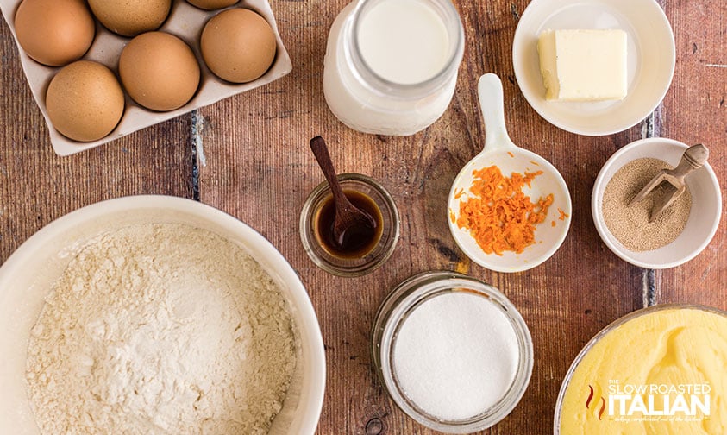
**Question:** the white bowl seen at <694, 222> how wide
(A) 24.0 cm (B) 13.8 cm (C) 7.9 cm (D) 4.6 cm
**Answer:** C

**Question:** Not the length, the width: how wide is the orange zest pile seen at <501, 211>?
(A) 10.2 cm (B) 2.8 cm (C) 5.4 cm
**Answer:** C

**Question:** Jaw opening for the glass jar seen at <374, 252>?
(A) 6.1 cm (B) 4.3 cm (C) 2.2 cm (D) 3.1 cm
**Answer:** A

**Question:** The white ceramic dish seen at <507, 167>: how wide?
(A) 7.1 cm (B) 12.2 cm
**Answer:** A

**Question:** How much distance separates the camera from the butter block seen at <583, 64>?
(A) 123.8 cm (B) 60.3 cm (C) 253.8 cm
**Answer:** B

**Question:** How long is the white ceramic dish seen at <507, 167> please?
(A) 3.9 cm (B) 6.9 cm (C) 21.1 cm (D) 12.1 cm
**Answer:** D

**Question:** Any idea how wide the butter block seen at <583, 64> is?
(A) 21.3 cm (B) 5.3 cm (C) 10.6 cm
**Answer:** B

